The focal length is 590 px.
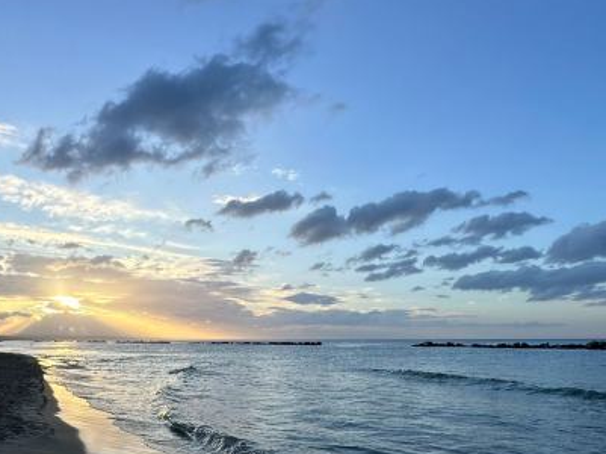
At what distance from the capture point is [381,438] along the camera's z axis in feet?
57.3

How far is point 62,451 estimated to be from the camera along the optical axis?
13463mm

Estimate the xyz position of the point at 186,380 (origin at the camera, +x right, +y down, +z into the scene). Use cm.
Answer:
(-879, 1171, 4209)

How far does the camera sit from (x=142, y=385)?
38865mm

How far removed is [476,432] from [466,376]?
27551mm

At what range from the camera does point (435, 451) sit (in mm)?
15520

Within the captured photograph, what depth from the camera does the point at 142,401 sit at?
93.3 ft

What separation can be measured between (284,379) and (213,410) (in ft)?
68.9

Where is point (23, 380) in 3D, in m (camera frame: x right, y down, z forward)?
(-17.17, 9.52, 33.48)

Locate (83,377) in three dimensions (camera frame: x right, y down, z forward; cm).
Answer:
(-1773, 1232, 4457)

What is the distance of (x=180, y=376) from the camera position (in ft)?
155

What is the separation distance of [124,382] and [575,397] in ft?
95.5

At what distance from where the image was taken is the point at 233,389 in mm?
35136

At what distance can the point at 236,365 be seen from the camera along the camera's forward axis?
224 feet

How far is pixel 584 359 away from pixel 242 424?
72.7 meters

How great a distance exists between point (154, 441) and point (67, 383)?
23878 mm

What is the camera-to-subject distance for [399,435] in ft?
59.2
